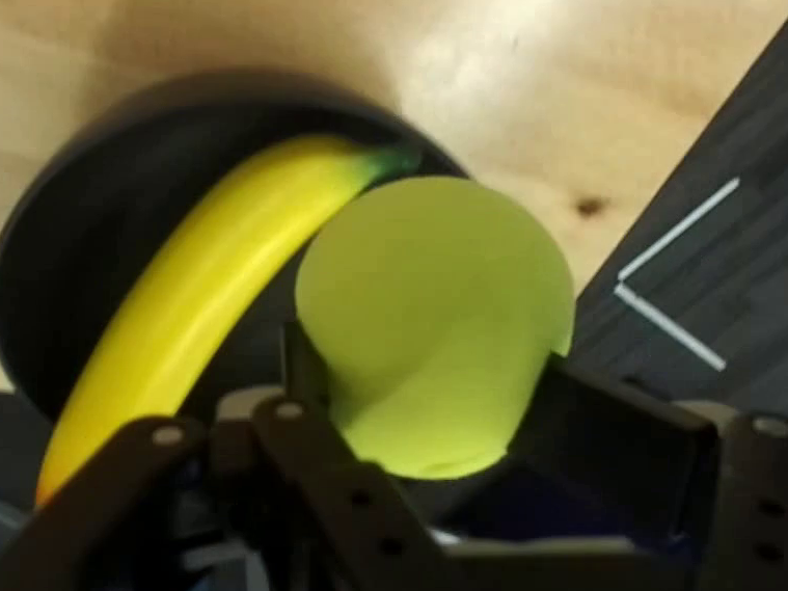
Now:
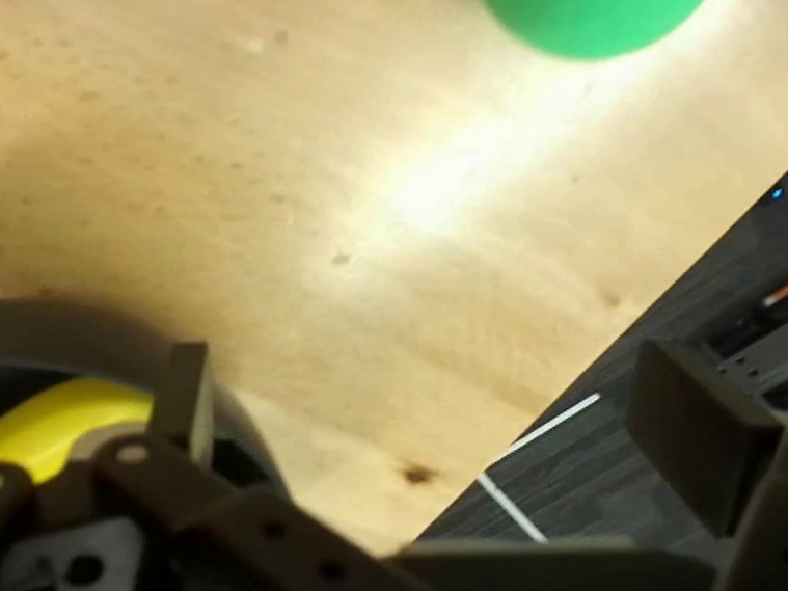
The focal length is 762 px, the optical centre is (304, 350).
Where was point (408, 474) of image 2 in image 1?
[579, 207]
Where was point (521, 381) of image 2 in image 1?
[687, 84]
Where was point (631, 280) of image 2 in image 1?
out of view
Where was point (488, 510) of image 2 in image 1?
[629, 321]
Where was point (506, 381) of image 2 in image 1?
[671, 87]
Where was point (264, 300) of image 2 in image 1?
[420, 43]
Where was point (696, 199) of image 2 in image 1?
out of view
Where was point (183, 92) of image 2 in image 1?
out of view
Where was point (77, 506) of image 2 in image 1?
on the gripper
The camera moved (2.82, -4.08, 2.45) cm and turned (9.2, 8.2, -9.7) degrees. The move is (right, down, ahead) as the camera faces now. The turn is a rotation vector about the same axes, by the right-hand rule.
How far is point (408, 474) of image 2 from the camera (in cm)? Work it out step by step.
In image 1: (579, 207)
Lens distortion: small
Without the rotation = (579, 207) rotated by (-9.2, -8.2, 9.7) degrees = (468, 371)
Parallax in y = 371 - 474 = -103 px
Pixels from centre = 371 - 350 = 21 px
Depth = (focal length * move down - pixels from centre * move ahead) / parallax = (762 * (-4.08) - 21 * 2.45) / (-103) = (-3108.96 - 51.45) / (-103) = -3160.41 / (-103) = 30.7 cm
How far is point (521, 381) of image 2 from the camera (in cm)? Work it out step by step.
In image 1: (687, 84)
Lens distortion: small
Without the rotation = (687, 84) rotated by (-9.2, -8.2, 9.7) degrees = (574, 278)
Parallax in y = 278 - 381 = -103 px
Pixels from centre = 278 - 350 = -72 px
Depth = (focal length * move down - pixels from centre * move ahead) / parallax = (762 * (-4.08) - (-72) * 2.45) / (-103) = (-3108.96 - (-176.4)) / (-103) = -2932.56 / (-103) = 28.5 cm
